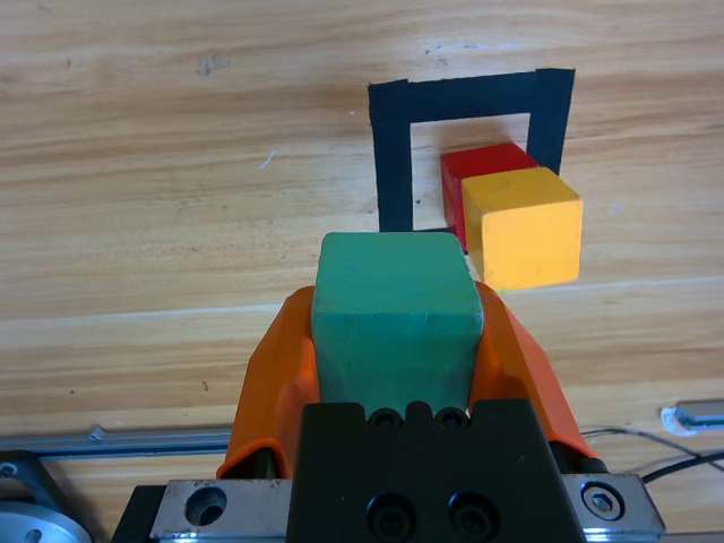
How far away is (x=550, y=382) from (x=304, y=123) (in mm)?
186

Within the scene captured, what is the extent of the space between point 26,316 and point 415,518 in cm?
33.6

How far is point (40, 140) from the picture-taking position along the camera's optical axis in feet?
0.785

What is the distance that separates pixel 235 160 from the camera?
24.4 cm

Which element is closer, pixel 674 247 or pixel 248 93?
pixel 248 93

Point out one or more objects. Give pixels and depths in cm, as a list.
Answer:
- red cube (481, 171): 21.1 cm
- yellow cube (524, 226): 17.6 cm
- tape square (394, 148): 24.1 cm
- green cube (394, 316): 10.8 cm

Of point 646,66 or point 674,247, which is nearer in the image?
point 646,66

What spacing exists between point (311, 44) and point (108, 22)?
0.319 feet

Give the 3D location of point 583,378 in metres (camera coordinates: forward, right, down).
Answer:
(0.328, 0.165, 0.077)

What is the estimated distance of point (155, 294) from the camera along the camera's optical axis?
11.48 inches

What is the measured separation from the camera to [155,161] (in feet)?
0.803

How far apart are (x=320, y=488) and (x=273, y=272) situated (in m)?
0.224

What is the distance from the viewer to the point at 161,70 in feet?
0.724

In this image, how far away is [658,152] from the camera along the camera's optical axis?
0.788ft

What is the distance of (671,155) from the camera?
0.791 ft

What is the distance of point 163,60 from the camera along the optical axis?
218mm

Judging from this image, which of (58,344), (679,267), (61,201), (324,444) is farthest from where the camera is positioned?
(58,344)

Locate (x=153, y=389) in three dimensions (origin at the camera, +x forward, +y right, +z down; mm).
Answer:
(337, -158, 88)
